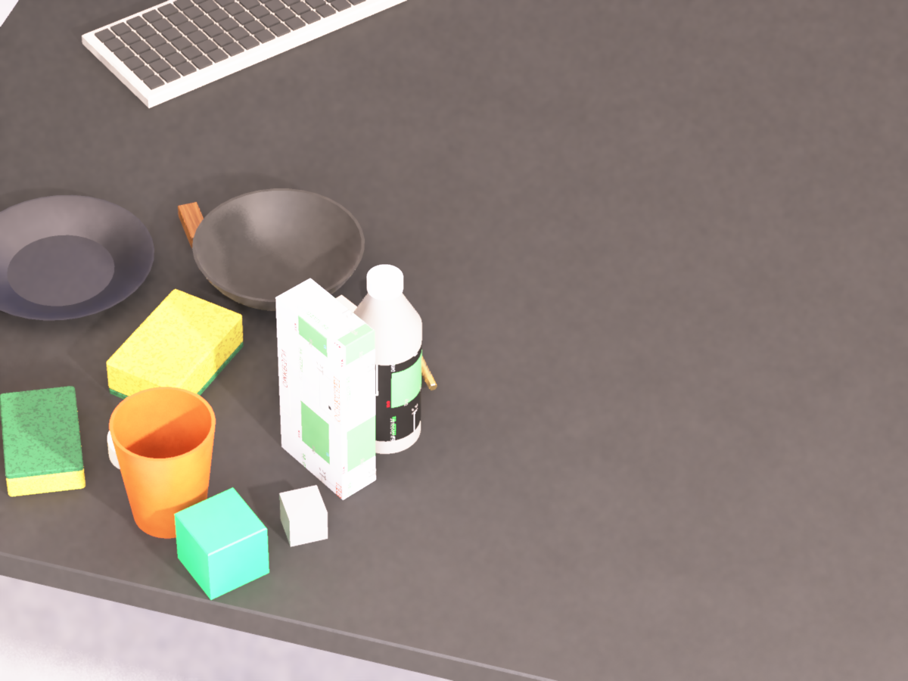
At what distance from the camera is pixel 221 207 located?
2.532m

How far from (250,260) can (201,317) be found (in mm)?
127

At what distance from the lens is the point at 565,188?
8.626 ft

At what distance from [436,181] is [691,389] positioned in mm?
366

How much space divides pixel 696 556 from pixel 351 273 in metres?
0.427

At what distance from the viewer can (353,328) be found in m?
2.218

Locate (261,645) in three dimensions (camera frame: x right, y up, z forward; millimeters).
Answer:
(-222, -352, 3122)

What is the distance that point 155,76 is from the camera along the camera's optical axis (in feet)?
8.923

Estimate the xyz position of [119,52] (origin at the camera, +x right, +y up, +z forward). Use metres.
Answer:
(-0.340, 0.293, 2.748)

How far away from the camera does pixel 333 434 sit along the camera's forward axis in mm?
2278

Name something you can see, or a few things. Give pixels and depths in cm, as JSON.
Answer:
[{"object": "plate", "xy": [69, 256], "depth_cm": 253.9}, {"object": "bowl", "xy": [277, 245], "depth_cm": 255.4}]

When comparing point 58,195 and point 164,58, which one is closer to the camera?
point 58,195

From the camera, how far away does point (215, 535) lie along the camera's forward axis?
2.214 m

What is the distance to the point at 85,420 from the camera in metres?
2.387

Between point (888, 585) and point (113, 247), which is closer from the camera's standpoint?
point (888, 585)

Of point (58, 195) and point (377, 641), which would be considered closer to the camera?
point (377, 641)

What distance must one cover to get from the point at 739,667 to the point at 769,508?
0.598 feet

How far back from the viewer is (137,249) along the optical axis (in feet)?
8.305
